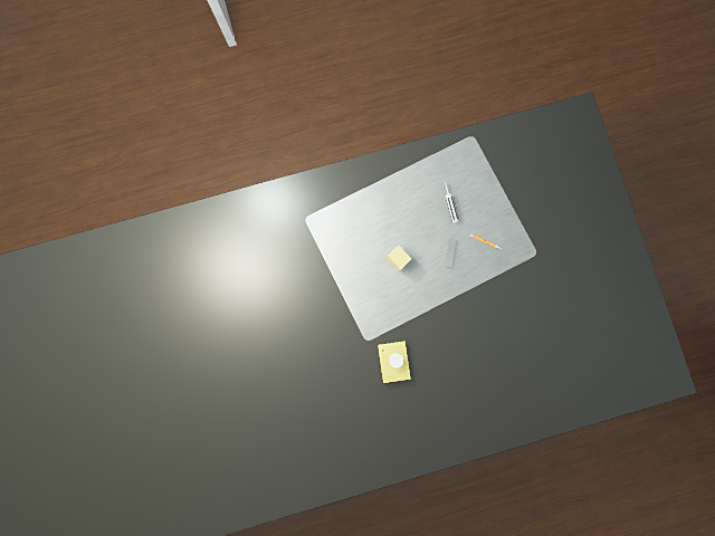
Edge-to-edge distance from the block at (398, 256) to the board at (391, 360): 17 cm
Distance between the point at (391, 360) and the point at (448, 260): 28 cm
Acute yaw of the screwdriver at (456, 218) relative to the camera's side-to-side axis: 76°
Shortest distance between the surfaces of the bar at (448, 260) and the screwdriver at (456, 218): 4 cm
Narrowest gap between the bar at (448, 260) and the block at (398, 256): 9 cm
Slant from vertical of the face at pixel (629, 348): 90°
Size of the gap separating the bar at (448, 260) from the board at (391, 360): 21 cm
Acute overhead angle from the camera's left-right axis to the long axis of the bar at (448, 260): 79°
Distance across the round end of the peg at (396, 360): 3 cm
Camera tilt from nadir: 5°
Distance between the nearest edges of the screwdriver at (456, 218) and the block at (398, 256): 15 cm
